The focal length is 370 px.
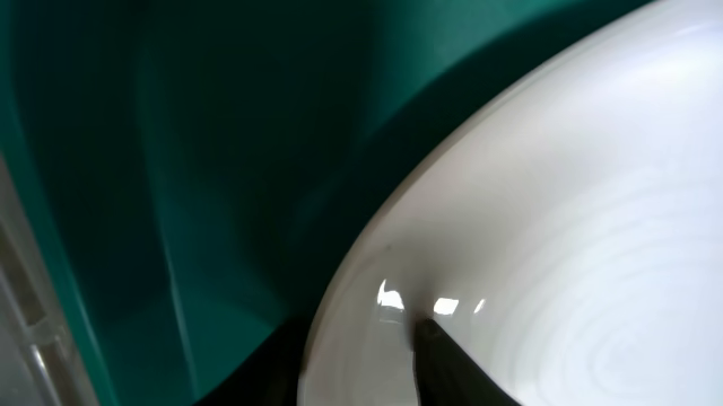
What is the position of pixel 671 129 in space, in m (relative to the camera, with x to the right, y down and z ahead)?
(0.065, -0.016, 0.076)

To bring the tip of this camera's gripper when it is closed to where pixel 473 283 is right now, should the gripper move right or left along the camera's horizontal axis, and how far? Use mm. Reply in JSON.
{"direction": "right", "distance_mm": 27}

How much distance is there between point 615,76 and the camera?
0.072 meters

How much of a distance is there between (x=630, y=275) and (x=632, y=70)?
0.049 metres

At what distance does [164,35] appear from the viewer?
0.070 m

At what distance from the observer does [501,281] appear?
0.286ft

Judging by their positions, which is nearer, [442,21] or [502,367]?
[442,21]

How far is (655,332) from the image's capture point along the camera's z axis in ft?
0.316

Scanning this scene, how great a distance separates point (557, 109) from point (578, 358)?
0.223 ft

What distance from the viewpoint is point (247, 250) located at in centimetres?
8.8

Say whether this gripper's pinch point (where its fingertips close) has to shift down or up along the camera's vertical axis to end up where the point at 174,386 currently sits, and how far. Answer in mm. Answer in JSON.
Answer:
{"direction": "down", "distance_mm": 18}

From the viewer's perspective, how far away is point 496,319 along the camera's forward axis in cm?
9.1

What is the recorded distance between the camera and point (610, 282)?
3.54 inches

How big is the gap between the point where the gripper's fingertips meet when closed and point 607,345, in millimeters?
66

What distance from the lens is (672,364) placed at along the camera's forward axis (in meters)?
0.101

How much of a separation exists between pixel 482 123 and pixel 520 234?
27 millimetres

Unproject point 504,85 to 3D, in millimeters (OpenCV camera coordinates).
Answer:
(29, -24, 74)

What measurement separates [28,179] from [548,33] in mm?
101

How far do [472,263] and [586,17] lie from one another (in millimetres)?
55

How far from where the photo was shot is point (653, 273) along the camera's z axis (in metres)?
0.090

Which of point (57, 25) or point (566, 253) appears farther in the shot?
point (566, 253)

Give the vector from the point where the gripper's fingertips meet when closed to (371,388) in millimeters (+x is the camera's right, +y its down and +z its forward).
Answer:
(3, 15, 0)

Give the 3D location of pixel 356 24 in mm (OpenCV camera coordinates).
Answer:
(-1, -34, 70)

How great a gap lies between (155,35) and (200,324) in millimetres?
70
